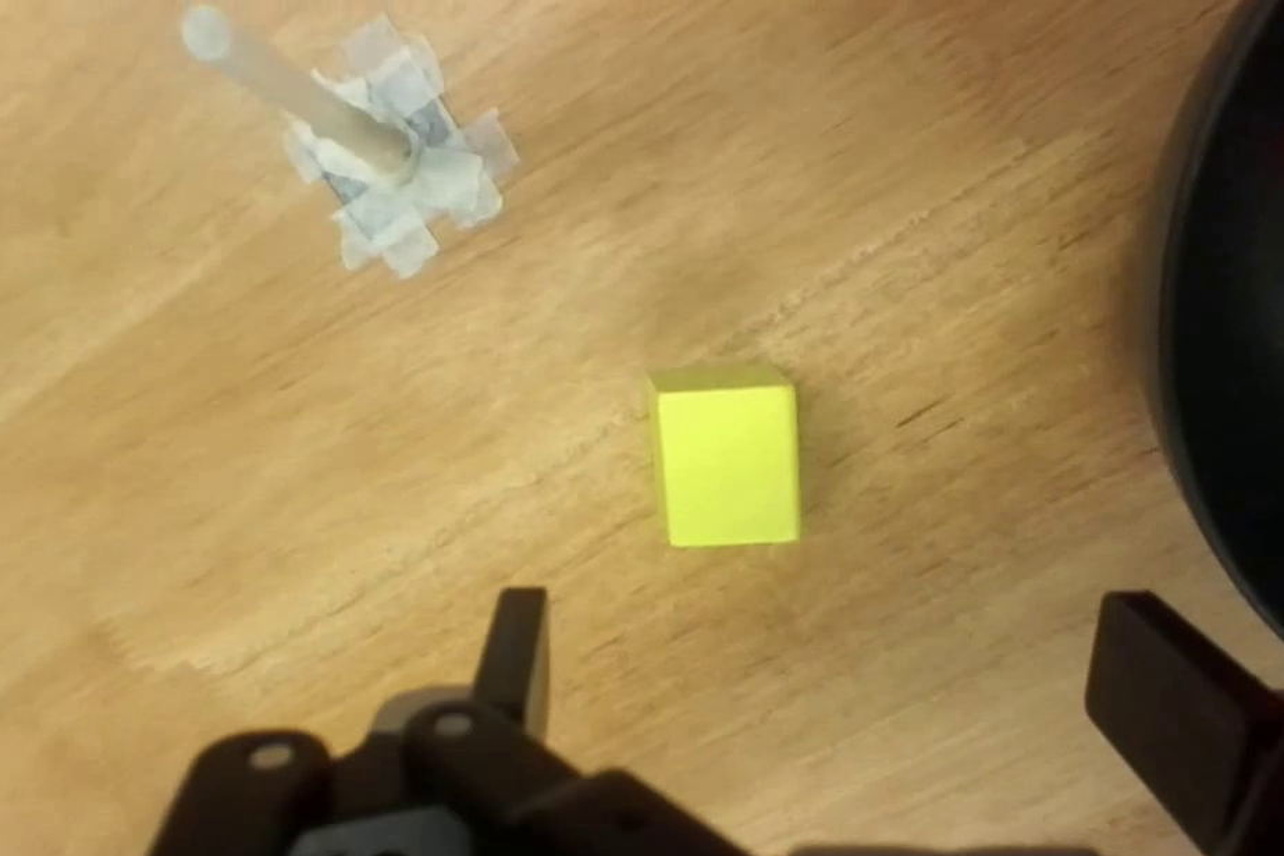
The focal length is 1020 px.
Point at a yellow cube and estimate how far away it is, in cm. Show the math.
Pixel: (728, 462)
Opposite edges: (659, 459), (799, 451)
Size in pixels = √((799 − 659)² + (459 − 451)²) = 140 px
Real size ≈ 2.9 cm
Depth = focal length × real size ÷ size in pixels = 1020 × 2.9 ÷ 140 = 21.1 cm
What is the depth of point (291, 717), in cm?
28.0
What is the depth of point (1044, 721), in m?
0.25
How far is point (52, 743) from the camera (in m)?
0.29
